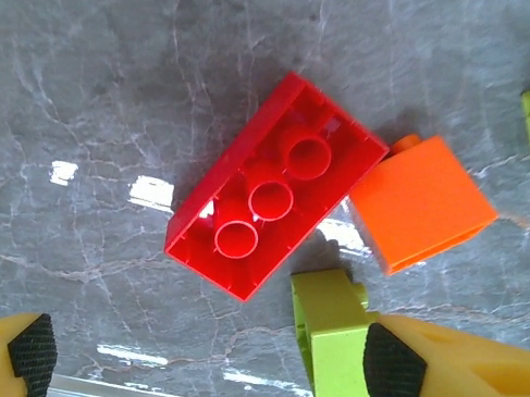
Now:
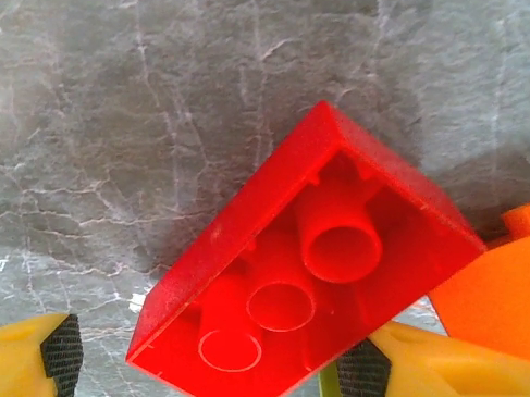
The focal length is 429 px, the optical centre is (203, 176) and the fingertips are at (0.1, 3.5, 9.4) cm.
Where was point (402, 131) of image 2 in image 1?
[338, 93]
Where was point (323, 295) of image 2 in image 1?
[296, 196]
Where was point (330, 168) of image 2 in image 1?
[299, 101]
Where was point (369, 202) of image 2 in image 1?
[322, 126]
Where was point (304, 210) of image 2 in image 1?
[283, 133]
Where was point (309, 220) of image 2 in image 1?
[287, 137]
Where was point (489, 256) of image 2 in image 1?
[387, 163]
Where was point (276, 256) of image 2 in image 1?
[266, 168]
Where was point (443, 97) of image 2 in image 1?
[361, 72]
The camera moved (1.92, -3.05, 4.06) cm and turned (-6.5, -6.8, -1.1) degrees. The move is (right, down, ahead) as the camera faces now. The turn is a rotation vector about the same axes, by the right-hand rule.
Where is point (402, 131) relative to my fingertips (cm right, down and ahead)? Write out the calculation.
In image 1: (338, 93)
Lens distortion: small
Without the rotation = (338, 93) rotated by (6.5, 6.8, 1.1) degrees = (404, 39)
Shift in y = 39 - 131 = -92 px
Pixels from centre = 39 - 176 = -137 px
Depth = (focal length * move down - pixels from centre * move ahead) / shift = (429 * (-3.05) - (-137) * 4.06) / (-92) = (-1308.45 - (-556.22)) / (-92) = -752.23 / (-92) = 8.2 cm
Right of the camera = (x - centre x) * depth / focal length = (402 - 203) * 8.2 / 429 = 3.8 cm
Down from the camera = (y - centre y) * depth / focal length = (131 - 176) * 8.2 / 429 = -0.9 cm
From the fingertips = (right, down, depth) - fingertips = (3.8, -0.9, 8.2) - (0.1, 3.5, 9.4) = (3.7, -4.4, -1.2) cm
Is that point where the fingertips would close? no
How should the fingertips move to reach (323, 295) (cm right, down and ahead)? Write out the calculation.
In image 1: (296, 196)
Lens distortion: small
Without the rotation = (296, 196) rotated by (6.5, 6.8, 1.1) degrees = (351, 149)
Shift in y = 149 - 295 = -146 px
Pixels from centre = 149 - 176 = -27 px
Depth = (focal length * move down - pixels from centre * move ahead) / shift = (429 * (-3.05) - (-27) * 4.06) / (-146) = (-1308.45 - (-109.62)) / (-146) = -1198.83 / (-146) = 8.2 cm
Right of the camera = (x - centre x) * depth / focal length = (323 - 203) * 8.2 / 429 = 2.3 cm
Down from the camera = (y - centre y) * depth / focal length = (295 - 176) * 8.2 / 429 = 2.3 cm
From the fingertips = (right, down, depth) - fingertips = (2.3, 2.3, 8.2) - (0.1, 3.5, 9.4) = (2.2, -1.2, -1.2) cm
Is that point where the fingertips would close? maybe
